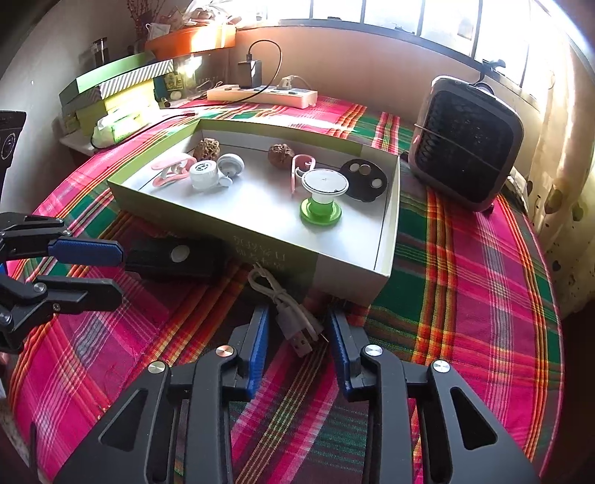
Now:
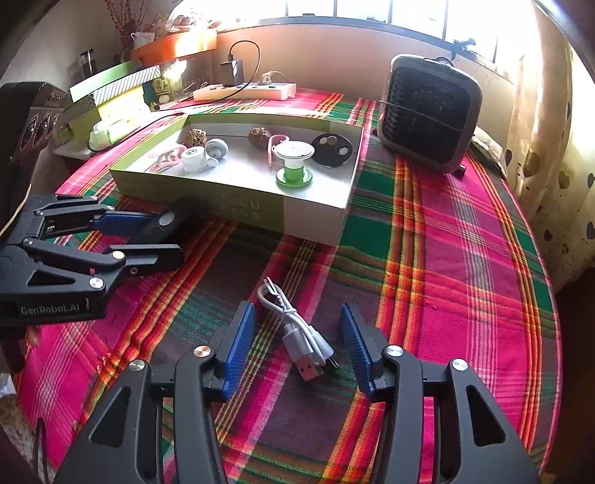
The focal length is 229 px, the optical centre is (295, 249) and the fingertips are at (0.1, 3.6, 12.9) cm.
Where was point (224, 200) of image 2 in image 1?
[242, 245]
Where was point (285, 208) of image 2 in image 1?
[318, 267]
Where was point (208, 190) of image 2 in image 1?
[222, 228]
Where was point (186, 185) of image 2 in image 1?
[194, 217]
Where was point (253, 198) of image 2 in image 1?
[279, 249]
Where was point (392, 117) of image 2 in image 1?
[429, 146]
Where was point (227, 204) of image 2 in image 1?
[245, 249]
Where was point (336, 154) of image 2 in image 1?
[368, 186]
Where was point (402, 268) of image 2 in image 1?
[433, 332]
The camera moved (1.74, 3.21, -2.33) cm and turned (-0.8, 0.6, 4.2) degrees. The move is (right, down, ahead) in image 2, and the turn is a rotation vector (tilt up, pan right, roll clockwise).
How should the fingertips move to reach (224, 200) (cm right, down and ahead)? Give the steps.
In image 1: (242, 245)
Lens distortion: small
Without the rotation = (242, 245) rotated by (0.8, -0.6, -4.2) degrees = (239, 246)
Disparity in y = 246 - 200 = 46 px
Pixels from centre = 246 - 249 = -3 px
Depth = (focal length · move down - pixels from centre · move ahead) / disparity = (229 · 3.21 - (-3) · (-2.33)) / 46 = (735.09 - 6.99) / 46 = 728.1 / 46 = 15.8 cm
Right of the camera ≈ -5.2 cm
Down from the camera ≈ -3.6 cm
From the fingertips = (right, down, depth) - fingertips = (-5.2, -3.6, 15.8) - (0.1, 3.6, 12.9) = (-5.3, -7.2, 2.9) cm
If I closed now, would that point be between the fingertips? no
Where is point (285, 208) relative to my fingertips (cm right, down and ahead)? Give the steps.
In image 1: (318, 267)
Lens distortion: small
Without the rotation = (318, 267) rotated by (0.8, -0.6, -4.2) degrees = (317, 262)
Disparity in y = 262 - 208 = 54 px
Pixels from centre = 262 - 249 = 13 px
Depth = (focal length · move down - pixels from centre · move ahead) / disparity = (229 · 3.21 - 13 · (-2.33)) / 54 = (735.09 - (-30.29)) / 54 = 765.38 / 54 = 14.2 cm
Right of the camera = (x - centre x) · depth / focal length = (285 - 295) · 14.2 / 229 = -0.6 cm
Down from the camera = (y - centre y) · depth / focal length = (208 - 249) · 14.2 / 229 = -2.5 cm
From the fingertips = (right, down, depth) - fingertips = (-0.6, -2.5, 14.2) - (0.1, 3.6, 12.9) = (-0.7, -6.1, 1.3) cm
If I closed now, would that point be between the fingertips? no
